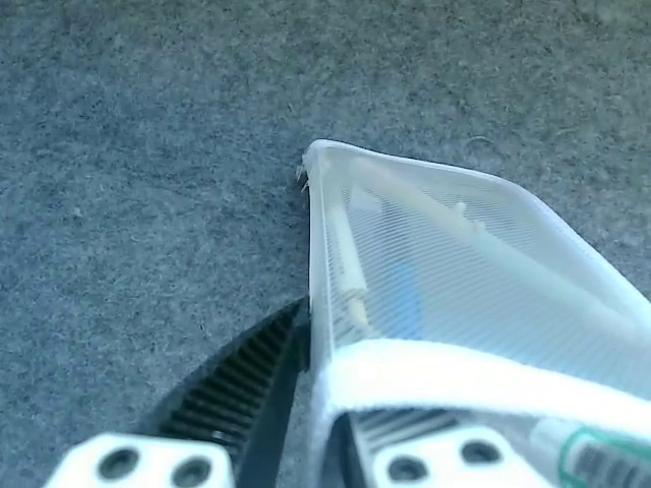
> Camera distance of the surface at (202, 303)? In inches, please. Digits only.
10
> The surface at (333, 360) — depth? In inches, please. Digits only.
4
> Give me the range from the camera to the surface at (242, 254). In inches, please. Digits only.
11
